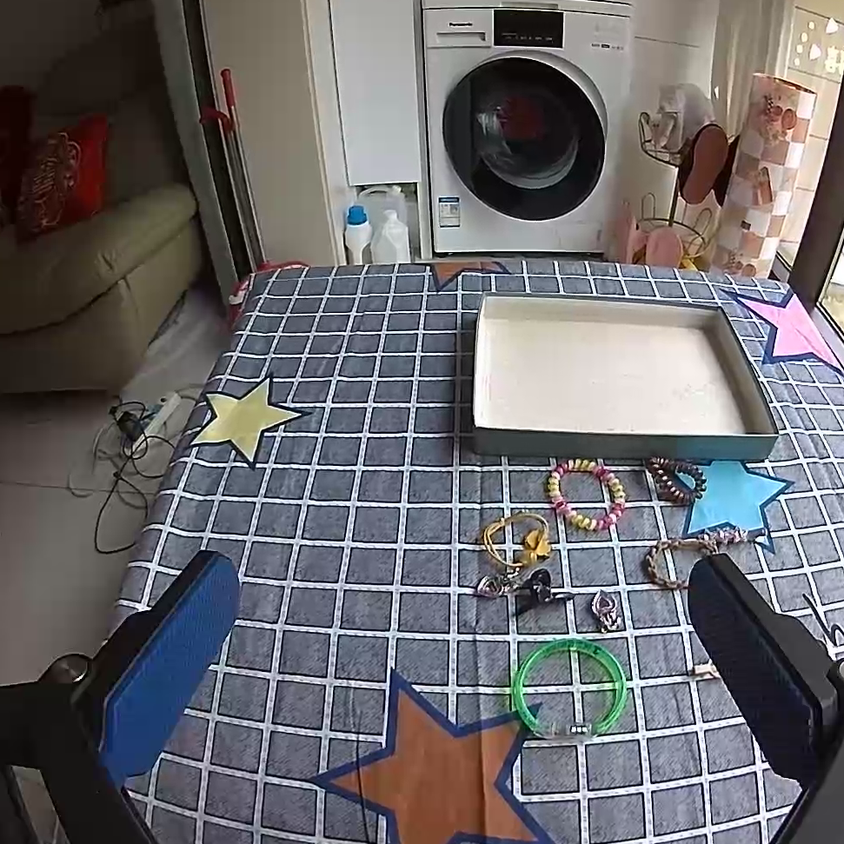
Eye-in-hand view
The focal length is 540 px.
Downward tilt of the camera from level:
47 deg
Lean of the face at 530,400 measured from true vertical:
88 deg
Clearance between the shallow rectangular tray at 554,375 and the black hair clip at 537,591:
12 cm
